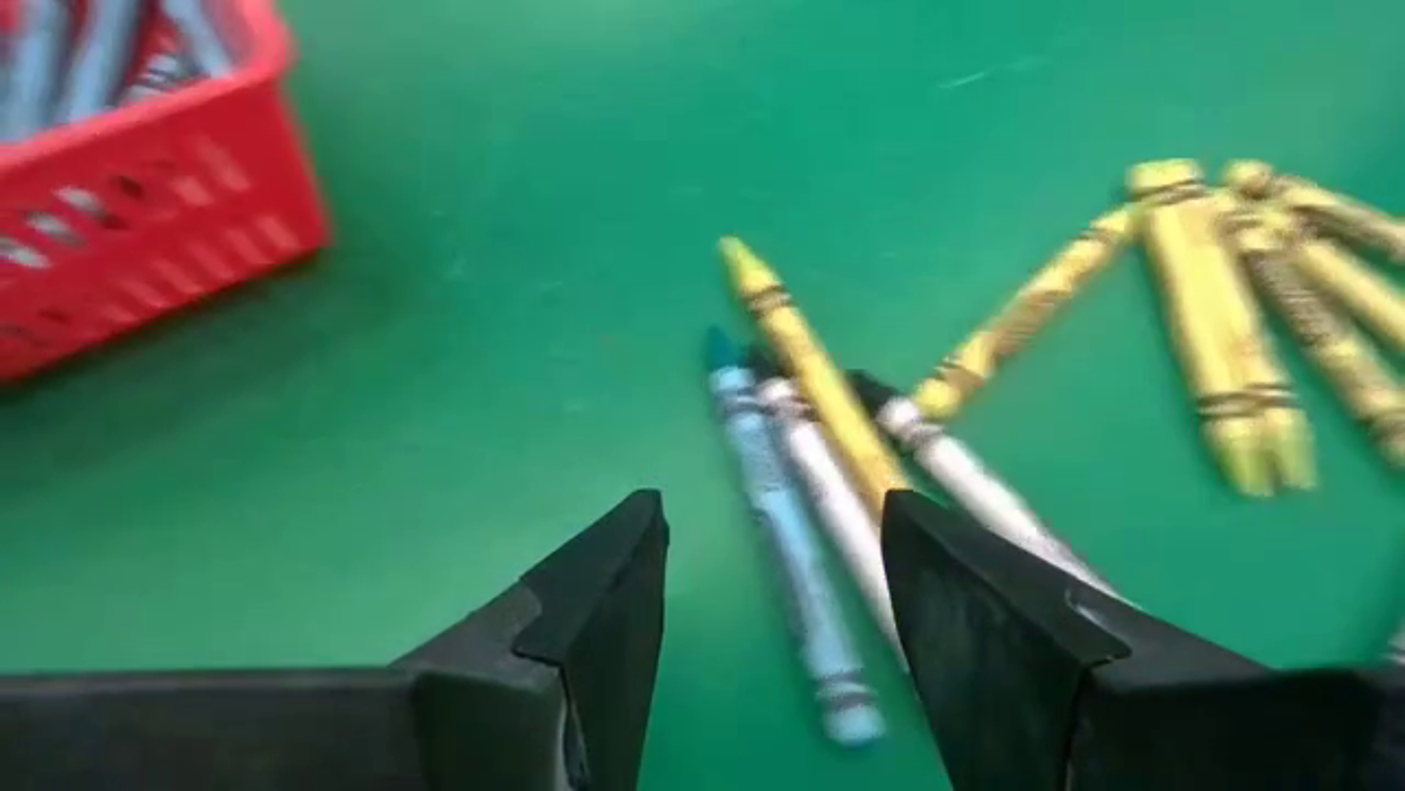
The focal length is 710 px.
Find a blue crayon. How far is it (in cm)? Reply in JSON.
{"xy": [778, 506], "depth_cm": 15.6}
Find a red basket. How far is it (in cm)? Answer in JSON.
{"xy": [187, 161], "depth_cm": 12.6}
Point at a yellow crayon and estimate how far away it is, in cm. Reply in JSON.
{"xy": [978, 359], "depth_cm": 17.3}
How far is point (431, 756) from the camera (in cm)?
3.6
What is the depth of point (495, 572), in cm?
14.8
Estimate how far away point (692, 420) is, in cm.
16.5
